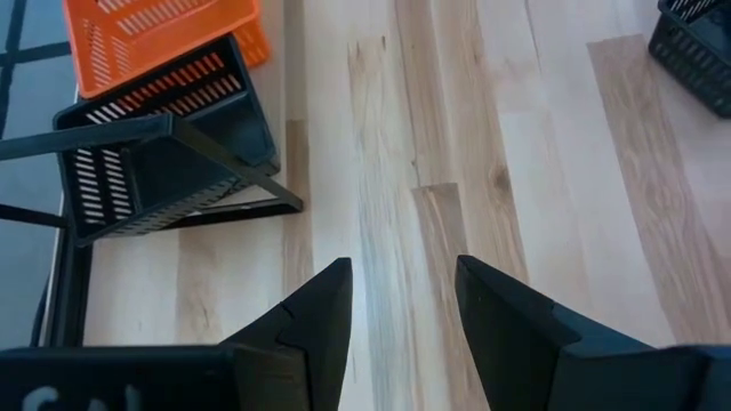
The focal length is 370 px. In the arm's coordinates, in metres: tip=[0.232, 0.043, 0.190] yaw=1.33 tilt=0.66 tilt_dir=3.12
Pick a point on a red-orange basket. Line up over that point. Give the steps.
Red-orange basket: pixel (130, 34)
Spot straight below the gripper: (425, 304)
Error right in the picture ≈ -0.265 m
Error up in the picture ≈ 0.251 m
Picture right, in the arm's axes = (cos(yaw), sin(yaw)) = (cos(1.33), sin(1.33)) = (0.238, 0.971)
Picture up, in the arm's axes = (-sin(yaw), cos(yaw)) = (-0.971, 0.238)
Move = error right · picture right + error up · picture up = -0.265 · (0.238, 0.971) + 0.251 · (-0.971, 0.238) = (-0.307, -0.198) m
New position = tip + move = (0.232, 0.043) + (-0.307, -0.198) = (-0.075, -0.155) m
Distance to move = √((-0.307)² + (-0.198)²) = 0.365 m
Lined up already (within 0.02 m)? 0.365 ≥ 0.02, so no
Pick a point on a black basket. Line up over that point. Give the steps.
Black basket: pixel (691, 38)
Spot straight below the gripper: (425, 304)
Error right in the picture ≈ 0.205 m
Error up in the picture ≈ 0.183 m
Picture right, in the arm's axes = (cos(yaw), sin(yaw)) = (cos(1.33), sin(1.33)) = (0.238, 0.971)
Picture up, in the arm's axes = (-sin(yaw), cos(yaw)) = (-0.971, 0.238)
Move = error right · picture right + error up · picture up = 0.205 · (0.238, 0.971) + 0.183 · (-0.971, 0.238) = (-0.129, 0.243) m
New position = tip + move = (0.232, 0.043) + (-0.129, 0.243) = (0.103, 0.286) m
Distance to move = √((-0.129)² + 0.243²) = 0.275 m
Lined up already (within 0.02 m)? 0.275 ≥ 0.02, so no
